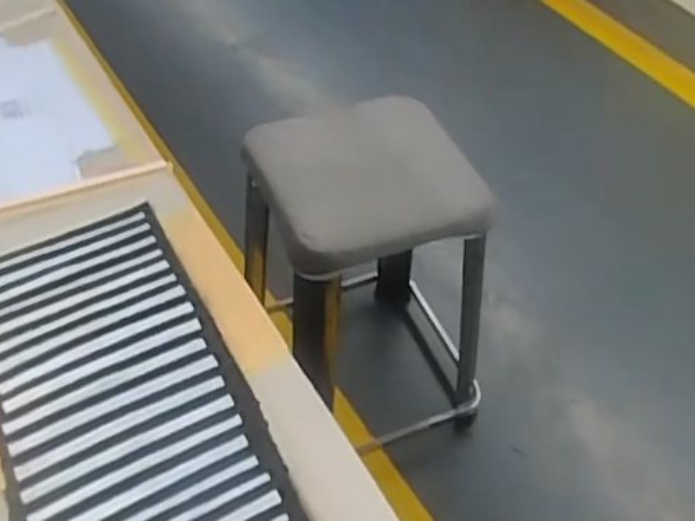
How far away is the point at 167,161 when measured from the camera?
2.524 ft

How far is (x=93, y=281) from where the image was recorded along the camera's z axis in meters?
0.67

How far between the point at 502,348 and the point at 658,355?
390 millimetres

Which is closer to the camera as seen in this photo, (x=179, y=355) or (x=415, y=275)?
(x=179, y=355)

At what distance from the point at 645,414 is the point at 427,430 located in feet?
1.53

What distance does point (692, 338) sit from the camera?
5.697 feet

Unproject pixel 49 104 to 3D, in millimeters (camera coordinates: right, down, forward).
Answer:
(-300, -157, 803)

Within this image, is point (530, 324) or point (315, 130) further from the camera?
point (530, 324)

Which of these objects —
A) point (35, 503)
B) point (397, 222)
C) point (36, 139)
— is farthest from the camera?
point (397, 222)

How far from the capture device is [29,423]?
1.880 ft

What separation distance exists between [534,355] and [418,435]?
32.6 centimetres

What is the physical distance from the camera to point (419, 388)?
1491 mm

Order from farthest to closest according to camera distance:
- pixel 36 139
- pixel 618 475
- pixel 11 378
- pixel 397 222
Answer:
pixel 618 475
pixel 397 222
pixel 36 139
pixel 11 378

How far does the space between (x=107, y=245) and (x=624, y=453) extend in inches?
45.24

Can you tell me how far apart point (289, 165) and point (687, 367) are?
1042mm

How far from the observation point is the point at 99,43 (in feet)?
7.14

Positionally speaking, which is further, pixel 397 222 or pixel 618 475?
pixel 618 475

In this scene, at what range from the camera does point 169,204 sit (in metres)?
0.72

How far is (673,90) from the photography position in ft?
7.18

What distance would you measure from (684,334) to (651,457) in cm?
35.9

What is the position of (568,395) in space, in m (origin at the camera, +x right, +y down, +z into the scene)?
(0.432, 0.265, 1.520)

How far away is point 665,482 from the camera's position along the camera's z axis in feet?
4.82

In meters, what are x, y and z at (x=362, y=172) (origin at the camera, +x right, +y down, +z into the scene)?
(0.021, -0.123, 1.093)
